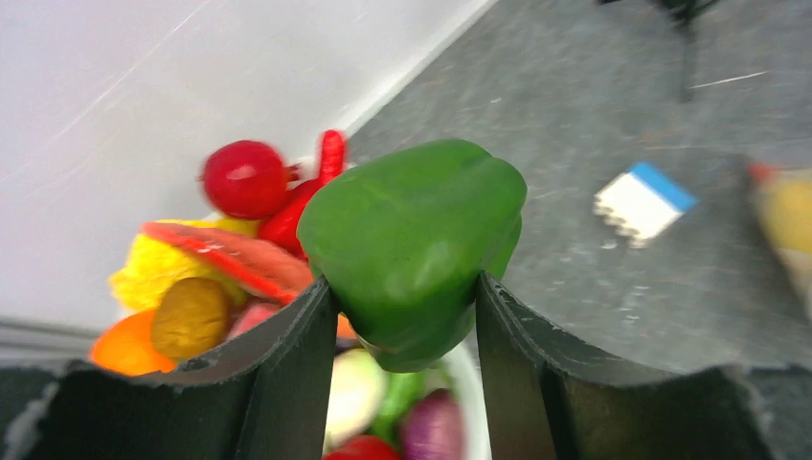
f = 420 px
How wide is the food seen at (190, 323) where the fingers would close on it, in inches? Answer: 2.0 inches.
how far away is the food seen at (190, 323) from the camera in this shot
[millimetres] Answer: 308 millimetres.
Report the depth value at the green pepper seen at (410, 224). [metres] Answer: 0.124 metres.
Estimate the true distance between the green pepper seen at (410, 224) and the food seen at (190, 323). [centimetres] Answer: 25.8 centimetres.
